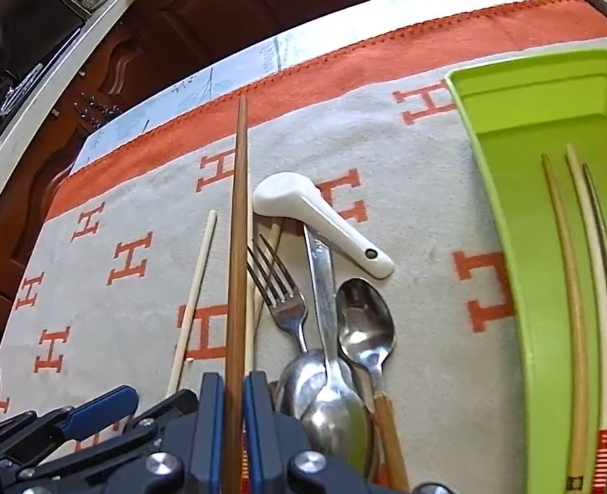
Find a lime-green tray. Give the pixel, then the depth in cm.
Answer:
(493, 142), 22.3 cm

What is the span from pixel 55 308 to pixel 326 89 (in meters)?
0.32

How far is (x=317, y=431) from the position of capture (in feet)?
0.51

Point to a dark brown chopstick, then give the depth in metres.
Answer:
[235, 286], 0.138 metres

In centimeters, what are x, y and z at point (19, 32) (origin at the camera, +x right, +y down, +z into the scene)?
(-68.0, -57.2, 72.0)

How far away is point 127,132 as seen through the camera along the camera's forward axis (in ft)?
1.57

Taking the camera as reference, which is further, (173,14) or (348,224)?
(173,14)

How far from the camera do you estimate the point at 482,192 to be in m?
0.21

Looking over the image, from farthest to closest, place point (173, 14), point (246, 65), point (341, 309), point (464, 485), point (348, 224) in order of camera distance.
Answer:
point (173, 14) > point (246, 65) > point (348, 224) > point (341, 309) > point (464, 485)

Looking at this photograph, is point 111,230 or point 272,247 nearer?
point 272,247

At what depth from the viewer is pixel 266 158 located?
12.07 inches

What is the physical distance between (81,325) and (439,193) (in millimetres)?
291

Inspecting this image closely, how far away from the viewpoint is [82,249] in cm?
36.1

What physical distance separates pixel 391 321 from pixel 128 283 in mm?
212

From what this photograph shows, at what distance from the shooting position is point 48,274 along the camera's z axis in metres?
0.37

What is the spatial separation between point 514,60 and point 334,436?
0.720 feet

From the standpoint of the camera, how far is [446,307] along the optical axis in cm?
18.7

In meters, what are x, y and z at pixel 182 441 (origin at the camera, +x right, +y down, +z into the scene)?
(-0.027, 0.045, 0.083)

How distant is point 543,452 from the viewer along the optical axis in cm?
12.9
